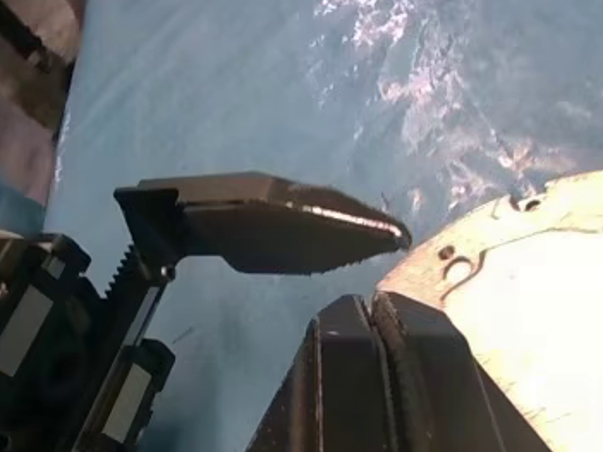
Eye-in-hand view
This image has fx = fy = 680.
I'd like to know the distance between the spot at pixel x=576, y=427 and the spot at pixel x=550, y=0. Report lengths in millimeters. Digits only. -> 161
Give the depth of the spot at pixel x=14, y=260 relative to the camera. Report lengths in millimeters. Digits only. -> 146
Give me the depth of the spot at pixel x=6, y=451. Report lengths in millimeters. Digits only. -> 147
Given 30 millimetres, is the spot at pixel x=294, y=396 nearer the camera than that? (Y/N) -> N
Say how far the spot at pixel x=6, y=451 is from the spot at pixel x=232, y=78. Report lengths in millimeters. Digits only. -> 197
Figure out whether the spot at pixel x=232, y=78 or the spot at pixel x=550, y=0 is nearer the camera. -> spot at pixel x=550, y=0
